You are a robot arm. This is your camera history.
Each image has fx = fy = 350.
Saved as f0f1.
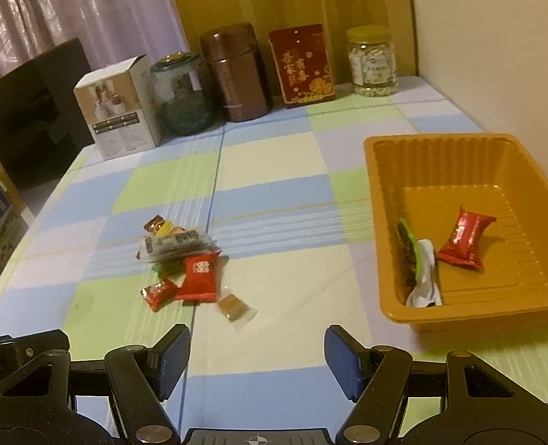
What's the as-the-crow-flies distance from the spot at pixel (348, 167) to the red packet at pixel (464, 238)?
roughly 22.9 cm
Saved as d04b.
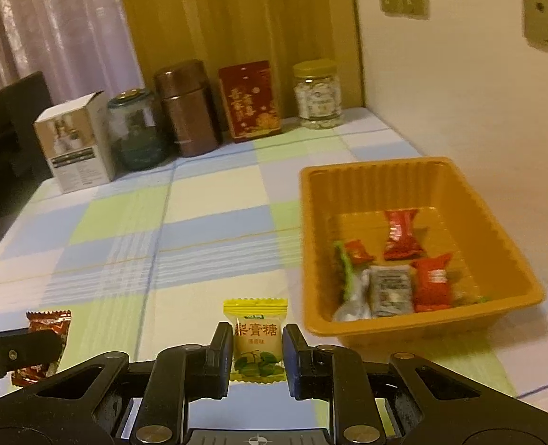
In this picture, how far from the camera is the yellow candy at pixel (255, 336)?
roughly 13.6 cm
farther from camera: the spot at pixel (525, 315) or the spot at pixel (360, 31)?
the spot at pixel (360, 31)
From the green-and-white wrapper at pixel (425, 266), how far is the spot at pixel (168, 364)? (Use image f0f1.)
roughly 27.9 cm
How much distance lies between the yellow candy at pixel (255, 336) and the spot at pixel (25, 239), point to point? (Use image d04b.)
roughly 66.1 cm
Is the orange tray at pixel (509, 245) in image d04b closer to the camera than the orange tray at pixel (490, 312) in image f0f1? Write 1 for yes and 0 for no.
0
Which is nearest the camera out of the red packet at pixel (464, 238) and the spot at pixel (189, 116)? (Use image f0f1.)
the red packet at pixel (464, 238)
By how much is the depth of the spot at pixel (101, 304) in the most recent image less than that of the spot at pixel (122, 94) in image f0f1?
21.7 cm
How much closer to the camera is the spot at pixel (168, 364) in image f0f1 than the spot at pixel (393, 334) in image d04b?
18.2 cm
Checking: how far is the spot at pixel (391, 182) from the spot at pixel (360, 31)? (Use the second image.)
roughly 48.7 cm
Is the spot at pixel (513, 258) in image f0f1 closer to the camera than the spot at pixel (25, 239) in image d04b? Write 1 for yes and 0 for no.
1
